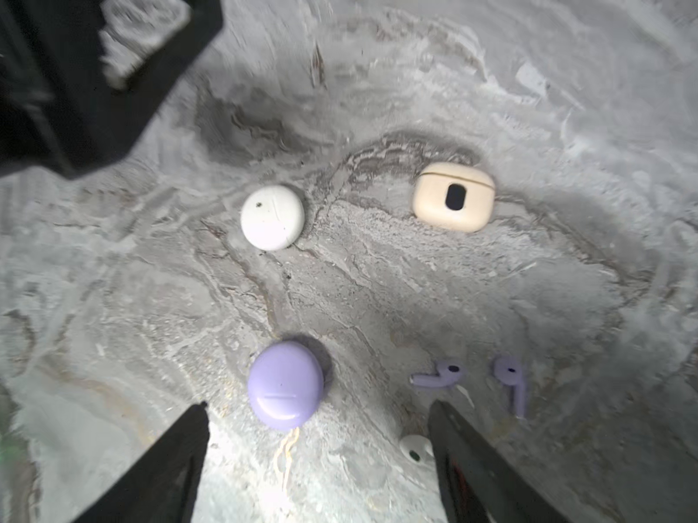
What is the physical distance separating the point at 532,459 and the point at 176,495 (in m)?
0.20

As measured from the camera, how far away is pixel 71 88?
2.62 inches

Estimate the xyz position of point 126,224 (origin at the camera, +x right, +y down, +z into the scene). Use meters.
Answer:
(-0.194, -0.031, 0.236)

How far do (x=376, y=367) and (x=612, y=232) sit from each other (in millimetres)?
187

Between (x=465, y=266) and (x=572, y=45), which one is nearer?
(x=465, y=266)

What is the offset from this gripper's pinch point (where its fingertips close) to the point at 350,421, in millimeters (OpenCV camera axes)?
(11, 49, 99)

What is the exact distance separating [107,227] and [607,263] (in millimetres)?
388

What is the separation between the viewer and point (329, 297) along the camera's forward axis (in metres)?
0.22

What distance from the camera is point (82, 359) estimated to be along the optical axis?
205 mm

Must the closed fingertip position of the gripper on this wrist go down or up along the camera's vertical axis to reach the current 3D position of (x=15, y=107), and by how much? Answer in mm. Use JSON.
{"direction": "up", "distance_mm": 88}

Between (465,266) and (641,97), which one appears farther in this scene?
(641,97)

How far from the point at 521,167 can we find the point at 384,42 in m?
0.17

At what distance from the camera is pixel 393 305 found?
21.3 centimetres

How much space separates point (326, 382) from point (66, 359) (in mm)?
202

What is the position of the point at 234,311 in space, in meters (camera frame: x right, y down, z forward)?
(-0.087, 0.035, 0.214)

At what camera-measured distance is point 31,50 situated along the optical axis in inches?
2.32

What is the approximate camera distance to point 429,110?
25.7 centimetres

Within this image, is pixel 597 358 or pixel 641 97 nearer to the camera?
pixel 597 358

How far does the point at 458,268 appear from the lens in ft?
0.72

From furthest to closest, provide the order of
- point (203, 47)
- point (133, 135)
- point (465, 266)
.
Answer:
point (465, 266) > point (203, 47) > point (133, 135)

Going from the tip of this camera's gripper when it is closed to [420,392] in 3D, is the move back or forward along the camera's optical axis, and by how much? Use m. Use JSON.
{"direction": "forward", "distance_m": 0.103}

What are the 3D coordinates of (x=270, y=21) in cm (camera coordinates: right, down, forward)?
(-8.4, -23.7, 29.5)

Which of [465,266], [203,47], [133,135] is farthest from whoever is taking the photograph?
[465,266]

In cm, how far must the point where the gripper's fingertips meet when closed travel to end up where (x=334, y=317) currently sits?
11.8

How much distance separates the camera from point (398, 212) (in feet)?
0.76

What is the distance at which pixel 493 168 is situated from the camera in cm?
24.1

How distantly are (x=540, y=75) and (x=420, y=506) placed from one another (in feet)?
1.05
